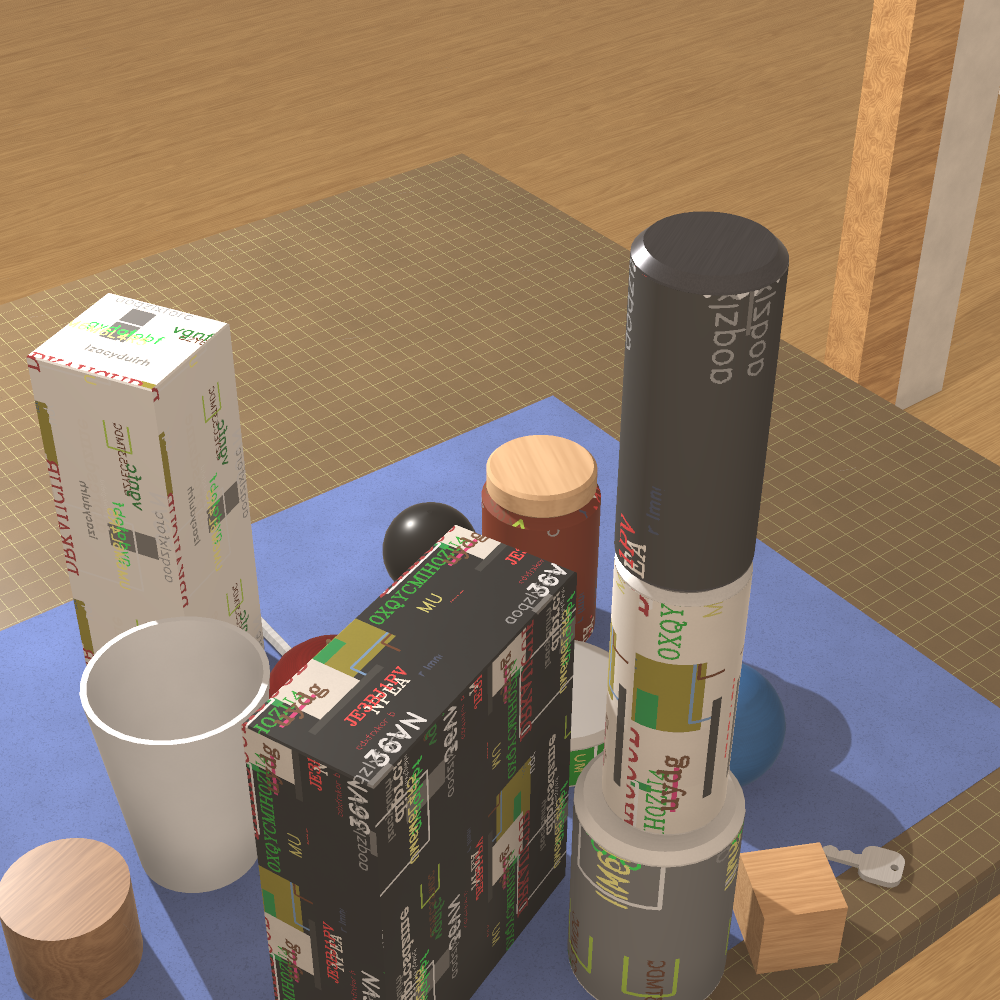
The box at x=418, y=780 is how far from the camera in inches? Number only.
25.5
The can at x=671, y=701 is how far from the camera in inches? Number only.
25.9
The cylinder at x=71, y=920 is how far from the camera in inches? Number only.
29.6
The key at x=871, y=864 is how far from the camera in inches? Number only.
32.9
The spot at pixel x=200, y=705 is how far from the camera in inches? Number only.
33.0
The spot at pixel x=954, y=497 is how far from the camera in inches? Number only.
42.7
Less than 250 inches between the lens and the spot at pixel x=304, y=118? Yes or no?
yes
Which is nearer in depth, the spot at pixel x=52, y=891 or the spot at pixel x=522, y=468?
spot at pixel x=52, y=891
